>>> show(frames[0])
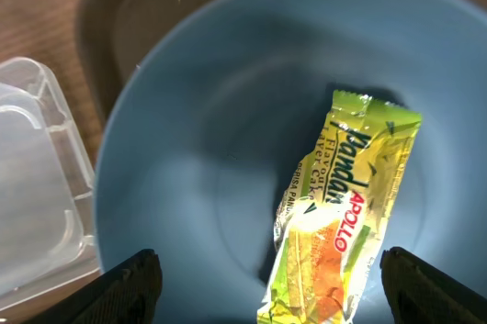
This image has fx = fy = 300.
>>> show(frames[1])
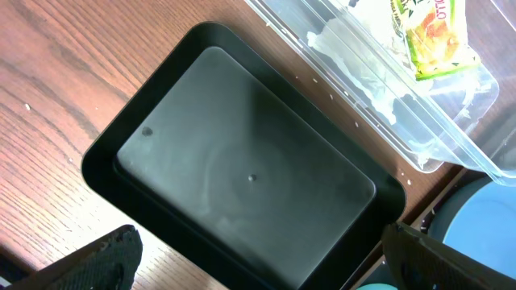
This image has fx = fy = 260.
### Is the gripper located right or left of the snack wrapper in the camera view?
left

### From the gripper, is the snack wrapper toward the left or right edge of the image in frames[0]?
right

